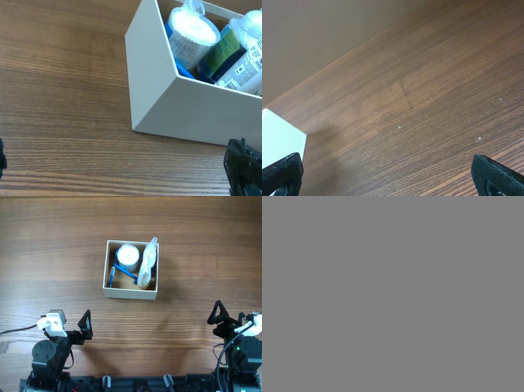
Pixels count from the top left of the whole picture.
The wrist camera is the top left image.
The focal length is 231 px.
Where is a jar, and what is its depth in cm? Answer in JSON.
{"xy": [193, 33], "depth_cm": 31.6}
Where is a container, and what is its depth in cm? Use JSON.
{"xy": [161, 82], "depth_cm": 22.7}
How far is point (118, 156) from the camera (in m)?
0.247
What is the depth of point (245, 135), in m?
0.283
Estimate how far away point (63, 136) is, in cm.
24.1
